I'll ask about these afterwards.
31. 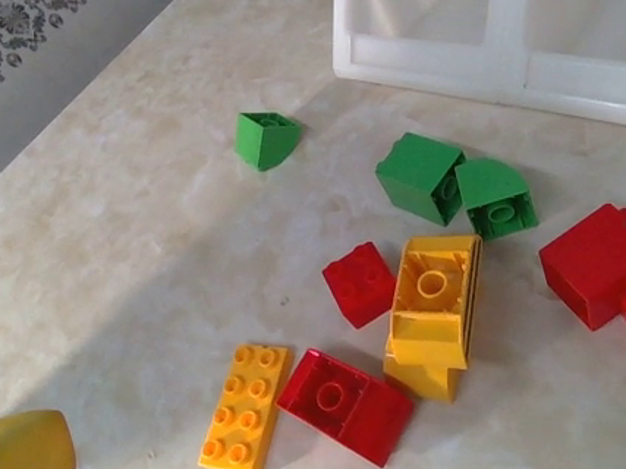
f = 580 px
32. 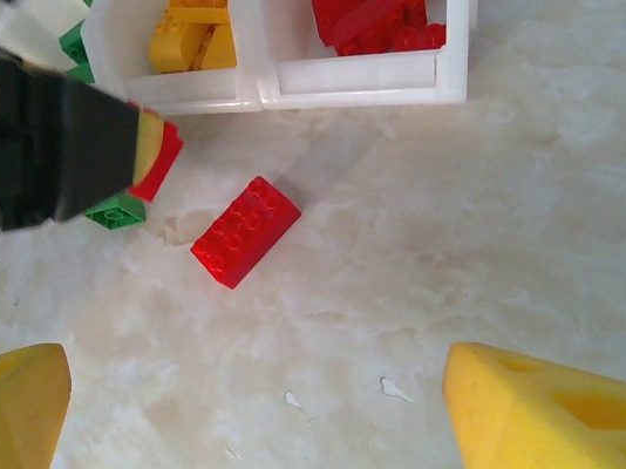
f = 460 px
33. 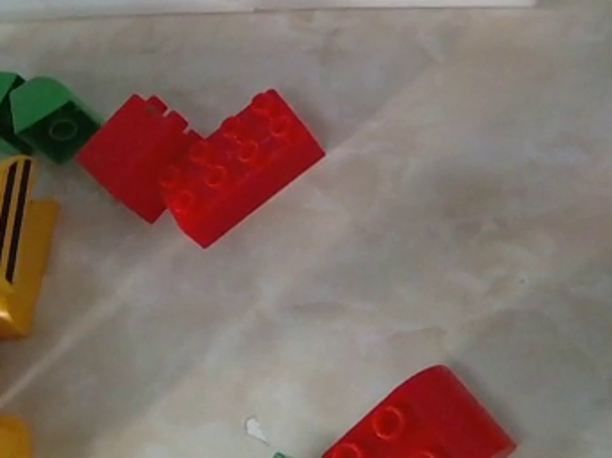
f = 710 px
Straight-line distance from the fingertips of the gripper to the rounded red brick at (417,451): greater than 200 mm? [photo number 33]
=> no
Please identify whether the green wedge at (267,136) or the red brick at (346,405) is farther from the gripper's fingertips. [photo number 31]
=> the green wedge
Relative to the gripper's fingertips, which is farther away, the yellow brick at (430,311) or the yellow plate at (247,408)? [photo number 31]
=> the yellow plate
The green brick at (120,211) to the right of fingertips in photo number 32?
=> no
